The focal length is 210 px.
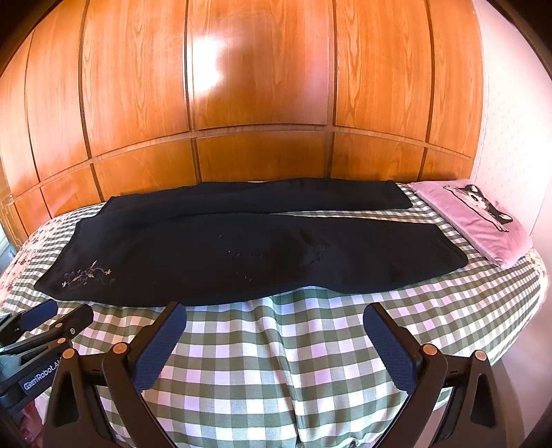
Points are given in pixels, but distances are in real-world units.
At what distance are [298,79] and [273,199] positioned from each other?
1.174 feet

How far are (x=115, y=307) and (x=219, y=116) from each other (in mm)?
509

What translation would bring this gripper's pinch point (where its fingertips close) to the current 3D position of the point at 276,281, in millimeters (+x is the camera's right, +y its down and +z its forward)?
(3, 13, 109)

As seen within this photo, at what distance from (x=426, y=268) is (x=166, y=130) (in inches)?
26.95

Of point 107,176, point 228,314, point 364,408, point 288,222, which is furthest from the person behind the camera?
point 107,176

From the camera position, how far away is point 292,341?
7.99 inches

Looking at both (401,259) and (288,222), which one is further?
(288,222)

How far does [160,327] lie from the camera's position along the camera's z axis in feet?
0.261

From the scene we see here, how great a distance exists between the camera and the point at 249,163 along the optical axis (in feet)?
1.928

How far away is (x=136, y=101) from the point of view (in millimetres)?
423

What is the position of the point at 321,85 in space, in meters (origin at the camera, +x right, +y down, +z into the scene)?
(0.132, -0.418, 0.467)

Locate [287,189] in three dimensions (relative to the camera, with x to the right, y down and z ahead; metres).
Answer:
(0.031, -0.101, 0.436)

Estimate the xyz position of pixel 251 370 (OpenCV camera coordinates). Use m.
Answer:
(-0.020, 0.124, 0.171)

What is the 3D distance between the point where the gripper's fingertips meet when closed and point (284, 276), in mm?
116

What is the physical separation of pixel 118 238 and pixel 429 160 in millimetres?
998

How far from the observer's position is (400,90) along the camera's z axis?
18.44 inches

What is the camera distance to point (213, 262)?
29.3 centimetres

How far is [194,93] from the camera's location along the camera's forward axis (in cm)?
44.6

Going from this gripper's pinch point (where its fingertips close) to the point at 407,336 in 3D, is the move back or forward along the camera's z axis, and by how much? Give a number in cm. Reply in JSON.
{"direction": "back", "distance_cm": 5.8}

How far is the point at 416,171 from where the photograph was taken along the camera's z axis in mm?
647

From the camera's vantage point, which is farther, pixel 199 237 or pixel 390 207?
pixel 390 207

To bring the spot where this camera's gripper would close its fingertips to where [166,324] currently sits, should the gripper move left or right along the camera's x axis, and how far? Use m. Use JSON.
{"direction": "left", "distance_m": 0.050}

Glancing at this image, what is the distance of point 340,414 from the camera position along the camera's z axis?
0.448 feet

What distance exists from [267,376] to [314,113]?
0.601 metres

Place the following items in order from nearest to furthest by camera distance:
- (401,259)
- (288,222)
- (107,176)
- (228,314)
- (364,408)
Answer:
(364,408) < (228,314) < (401,259) < (288,222) < (107,176)

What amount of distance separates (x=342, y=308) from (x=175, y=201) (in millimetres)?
358

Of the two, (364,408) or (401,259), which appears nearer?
(364,408)
